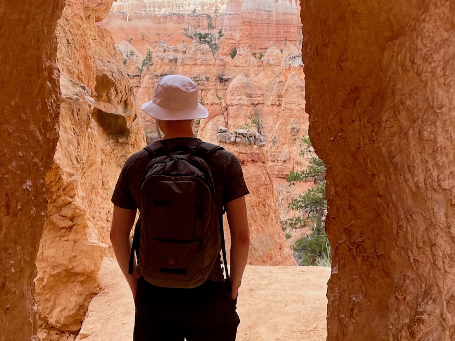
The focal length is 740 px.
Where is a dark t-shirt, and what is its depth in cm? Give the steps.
Location: (218, 169)
Opposite edges: (119, 175), (246, 185)
Span in the image = √((246 - 119)² + (185 - 175)²) = 127 px
Actual span ≈ 50.3 cm
Distance = focal length · actual span / span in the image = 740 · 50.3 / 127 = 293.1 cm
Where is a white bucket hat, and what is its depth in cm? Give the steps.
Location: (176, 99)
Opposite edges: (145, 102), (204, 106)
Span in the image = √((204 - 145)² + (106 - 102)²) = 59 px
Actual span ≈ 23.7 cm
Distance = focal length · actual span / span in the image = 740 · 23.7 / 59 = 297.3 cm
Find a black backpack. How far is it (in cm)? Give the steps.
Location: (178, 218)
Opposite edges: (176, 287), (182, 145)
Span in the image = √((182 - 176)² + (287 - 145)²) = 142 px
Actual span ≈ 53.1 cm
Distance = focal length · actual span / span in the image = 740 · 53.1 / 142 = 276.7 cm
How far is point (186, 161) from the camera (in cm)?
279.5
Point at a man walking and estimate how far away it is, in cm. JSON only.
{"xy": [183, 278], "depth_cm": 275.0}
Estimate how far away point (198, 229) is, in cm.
273.2
